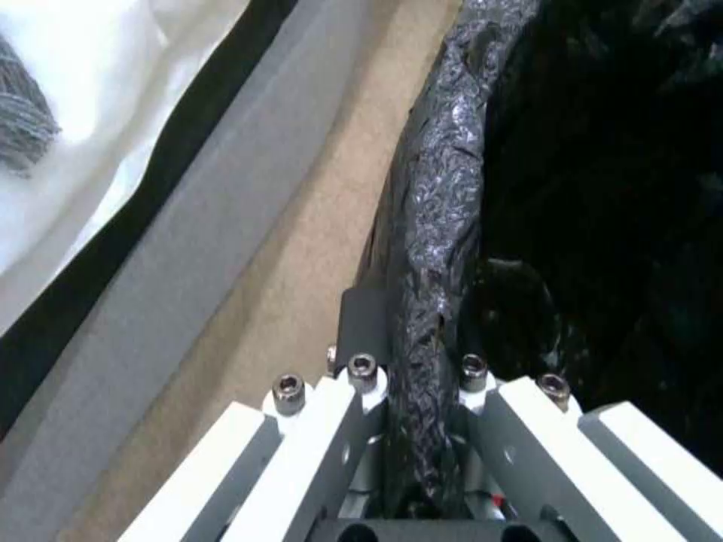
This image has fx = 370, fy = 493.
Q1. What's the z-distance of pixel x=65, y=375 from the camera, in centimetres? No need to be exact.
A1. 36 cm

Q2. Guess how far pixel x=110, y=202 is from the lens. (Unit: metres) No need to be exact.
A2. 0.28 m

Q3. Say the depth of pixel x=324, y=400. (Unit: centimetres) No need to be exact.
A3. 9 cm

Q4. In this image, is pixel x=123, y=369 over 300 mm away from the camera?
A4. yes

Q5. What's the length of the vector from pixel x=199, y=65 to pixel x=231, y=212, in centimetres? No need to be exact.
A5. 19 cm

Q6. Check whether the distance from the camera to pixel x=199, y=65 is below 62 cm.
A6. yes

